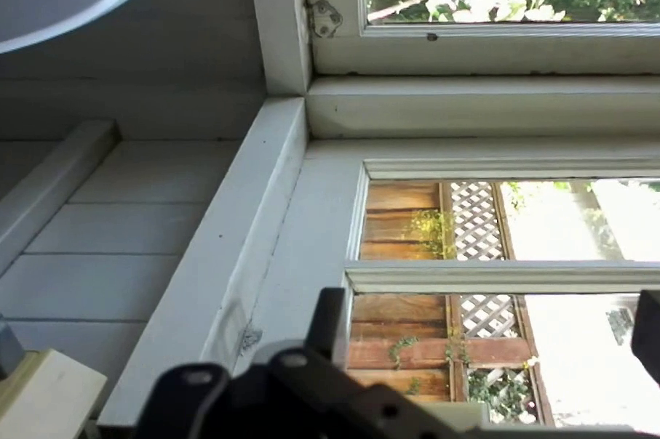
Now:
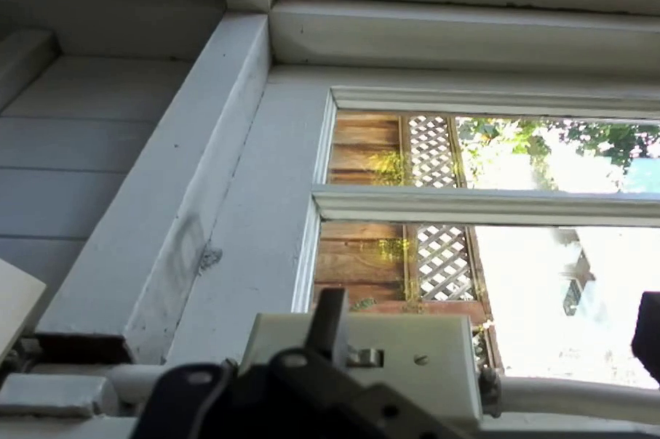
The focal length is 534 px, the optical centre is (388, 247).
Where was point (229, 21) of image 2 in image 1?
[269, 106]
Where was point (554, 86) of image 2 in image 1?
[579, 148]
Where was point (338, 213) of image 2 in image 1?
[369, 287]
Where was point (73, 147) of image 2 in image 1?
[130, 230]
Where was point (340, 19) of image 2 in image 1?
[370, 97]
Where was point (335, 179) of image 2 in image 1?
[367, 252]
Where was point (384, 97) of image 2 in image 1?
[414, 167]
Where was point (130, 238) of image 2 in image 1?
[179, 329]
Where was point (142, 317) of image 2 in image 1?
hidden
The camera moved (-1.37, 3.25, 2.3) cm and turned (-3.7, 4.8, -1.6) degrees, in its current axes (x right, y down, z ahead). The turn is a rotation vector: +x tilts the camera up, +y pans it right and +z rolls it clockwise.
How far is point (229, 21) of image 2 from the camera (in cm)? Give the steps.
Same point in image 1: (269, 106)
Lens distortion: small
With the camera's turn undone = (269, 106) rotated by (3.7, -4.8, 1.6) degrees = (223, 61)
Disparity in y = 61 − 21 = 40 px
Pixels from centre = 61 − 247 = -186 px
Depth = (focal length × move down − pixels from centre × move ahead) / disparity = (534 × 3.25 − (-186) × 2.3) / 40 = (1735.5 − (-427.8)) / 40 = 2163.3 / 40 = 54.1 cm
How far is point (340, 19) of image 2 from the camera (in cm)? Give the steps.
Same point in image 1: (370, 97)
Lens distortion: small
With the camera's turn undone = (370, 97) rotated by (3.7, -4.8, 1.6) degrees = (329, 57)
Disparity in y = 57 − 19 = 38 px
Pixels from centre = 57 − 247 = -190 px
Depth = (focal length × move down − pixels from centre × move ahead) / disparity = (534 × 3.25 − (-190) × 2.3) / 38 = (1735.5 − (-437)) / 38 = 2172.5 / 38 = 57.2 cm
